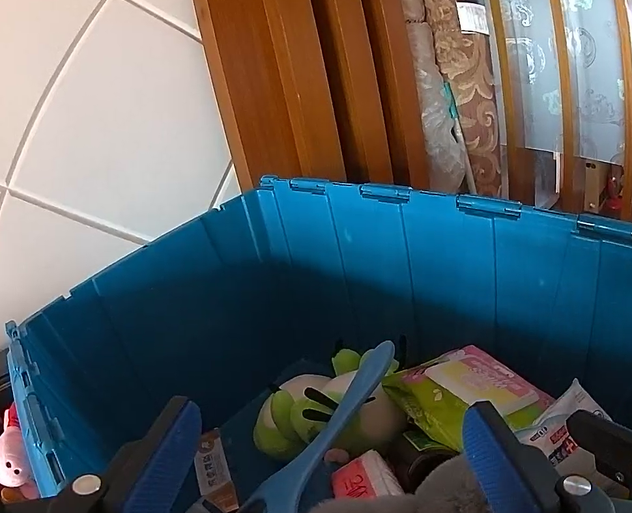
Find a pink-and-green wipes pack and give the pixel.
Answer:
(474, 384)

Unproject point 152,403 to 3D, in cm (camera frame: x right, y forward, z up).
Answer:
(-21.8, 47.3, -18.9)

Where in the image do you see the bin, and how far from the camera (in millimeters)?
(174, 311), 492 millimeters

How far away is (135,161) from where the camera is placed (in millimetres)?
698

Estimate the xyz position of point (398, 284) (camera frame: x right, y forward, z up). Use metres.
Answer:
(0.095, 0.454, -0.032)

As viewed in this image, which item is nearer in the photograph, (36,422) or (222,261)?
(36,422)

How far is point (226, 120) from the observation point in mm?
728

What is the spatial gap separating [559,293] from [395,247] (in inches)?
7.26

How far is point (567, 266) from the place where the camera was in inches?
12.01

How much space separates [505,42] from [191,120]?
39.33 inches

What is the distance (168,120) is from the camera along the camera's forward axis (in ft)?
2.358

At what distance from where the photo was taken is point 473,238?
365 mm

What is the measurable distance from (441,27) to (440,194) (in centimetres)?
82.6

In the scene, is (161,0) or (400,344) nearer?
(400,344)

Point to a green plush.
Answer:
[311, 410]

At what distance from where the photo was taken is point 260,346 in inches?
23.08

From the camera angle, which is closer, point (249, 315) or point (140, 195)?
point (249, 315)

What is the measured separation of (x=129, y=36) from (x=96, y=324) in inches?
21.57

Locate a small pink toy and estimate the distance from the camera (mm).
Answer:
(8, 459), 345 mm

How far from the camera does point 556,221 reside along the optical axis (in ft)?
0.985

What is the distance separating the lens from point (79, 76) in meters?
0.585
